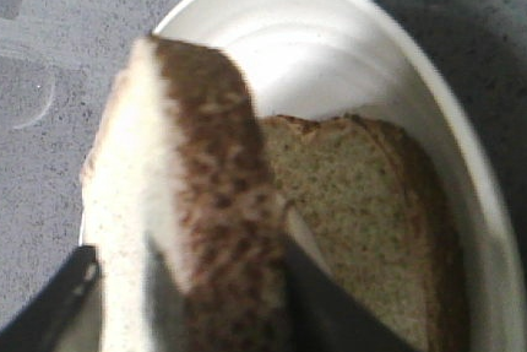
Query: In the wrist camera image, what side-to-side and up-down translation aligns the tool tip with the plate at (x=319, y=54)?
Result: Go 39 millimeters right and 27 millimeters up.
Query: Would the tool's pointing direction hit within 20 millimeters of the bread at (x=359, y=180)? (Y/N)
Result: N
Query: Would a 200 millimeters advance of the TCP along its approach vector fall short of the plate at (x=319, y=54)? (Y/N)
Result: N
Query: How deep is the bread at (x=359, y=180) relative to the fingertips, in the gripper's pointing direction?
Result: Estimated 33 millimeters.
